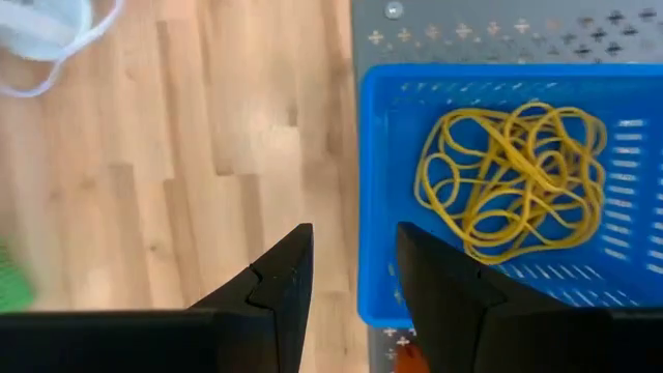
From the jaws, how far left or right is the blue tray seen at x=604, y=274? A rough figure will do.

15 centimeters right

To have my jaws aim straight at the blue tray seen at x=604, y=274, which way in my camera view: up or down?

down

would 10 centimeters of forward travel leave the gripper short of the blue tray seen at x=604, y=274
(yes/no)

no

